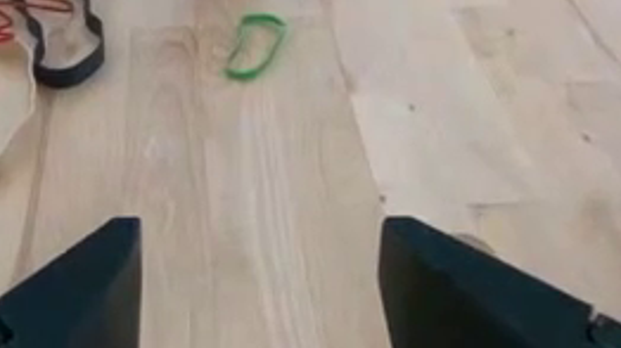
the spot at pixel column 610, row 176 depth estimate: 0.457 m
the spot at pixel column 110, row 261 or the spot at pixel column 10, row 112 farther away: the spot at pixel column 10, row 112
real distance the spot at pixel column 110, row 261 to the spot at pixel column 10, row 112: 0.400 m
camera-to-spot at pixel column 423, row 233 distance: 0.103 m
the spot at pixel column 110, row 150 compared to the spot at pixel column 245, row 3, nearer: the spot at pixel column 110, row 150
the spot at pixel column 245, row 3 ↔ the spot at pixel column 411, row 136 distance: 0.173 m
